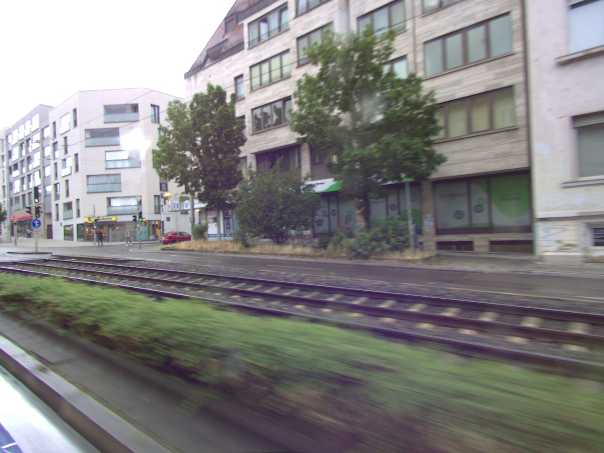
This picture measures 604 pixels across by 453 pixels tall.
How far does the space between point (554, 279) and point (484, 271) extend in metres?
2.43

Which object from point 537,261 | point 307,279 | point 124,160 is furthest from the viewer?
point 124,160

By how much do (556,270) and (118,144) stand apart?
47325mm

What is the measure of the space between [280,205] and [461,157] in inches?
354

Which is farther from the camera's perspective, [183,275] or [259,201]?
[259,201]

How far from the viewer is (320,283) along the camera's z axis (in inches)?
410

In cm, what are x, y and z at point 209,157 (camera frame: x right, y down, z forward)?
(-574, -412, 2300)

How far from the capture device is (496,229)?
61.5ft

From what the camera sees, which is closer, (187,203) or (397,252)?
(397,252)

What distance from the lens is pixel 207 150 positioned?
84.2ft

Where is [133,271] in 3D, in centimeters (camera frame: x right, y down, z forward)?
(-667, 172, 1446)

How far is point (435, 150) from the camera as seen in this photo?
59.2 feet

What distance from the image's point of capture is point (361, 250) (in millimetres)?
16520

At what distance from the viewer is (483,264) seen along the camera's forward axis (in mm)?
14235

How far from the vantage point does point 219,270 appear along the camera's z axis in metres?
13.4

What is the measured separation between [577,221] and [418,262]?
17.6ft

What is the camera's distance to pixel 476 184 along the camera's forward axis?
19.3 meters

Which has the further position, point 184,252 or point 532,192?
point 184,252

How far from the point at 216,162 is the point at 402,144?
463 inches

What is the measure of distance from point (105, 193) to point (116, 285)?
41620 millimetres

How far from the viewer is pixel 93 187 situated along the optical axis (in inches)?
1811

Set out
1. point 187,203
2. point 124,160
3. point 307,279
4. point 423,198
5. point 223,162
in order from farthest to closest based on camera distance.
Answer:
point 124,160
point 187,203
point 223,162
point 423,198
point 307,279

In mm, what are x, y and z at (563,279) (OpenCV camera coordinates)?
(7568, 1495, 11474)
